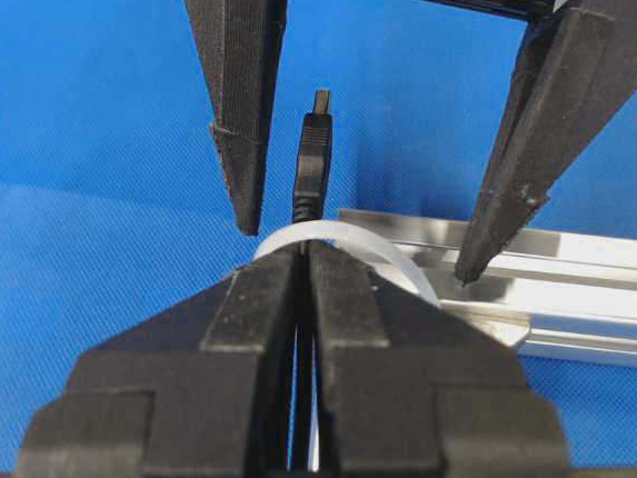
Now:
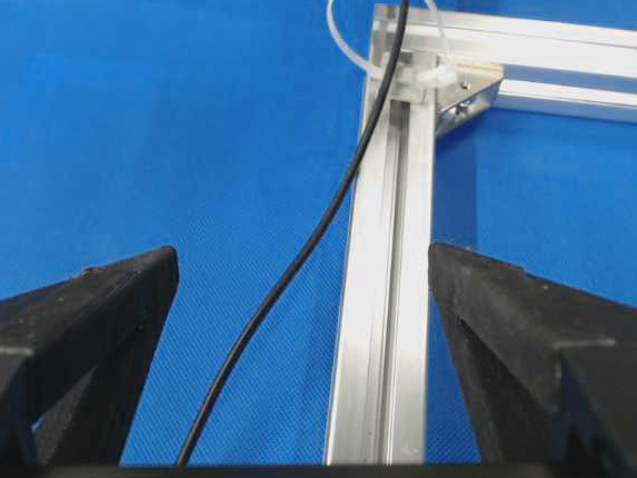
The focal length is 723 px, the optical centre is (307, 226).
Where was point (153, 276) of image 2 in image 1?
on the gripper
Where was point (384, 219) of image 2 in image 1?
out of view
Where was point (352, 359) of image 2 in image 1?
out of view
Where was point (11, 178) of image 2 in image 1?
out of view
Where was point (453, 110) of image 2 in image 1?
hidden
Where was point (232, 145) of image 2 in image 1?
hidden
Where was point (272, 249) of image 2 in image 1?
out of view
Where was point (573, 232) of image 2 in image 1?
out of view
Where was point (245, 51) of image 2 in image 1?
[141, 261]
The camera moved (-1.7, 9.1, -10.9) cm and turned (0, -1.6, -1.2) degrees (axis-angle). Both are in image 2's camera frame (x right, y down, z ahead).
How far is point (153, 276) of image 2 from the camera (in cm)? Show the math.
Same point in image 1: it moves with the camera, so can't triangulate
Estimated depth ≈ 14.2 cm
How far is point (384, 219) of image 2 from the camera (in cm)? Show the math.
Same point in image 1: out of view, so can't triangulate
Estimated depth ≈ 25.6 cm
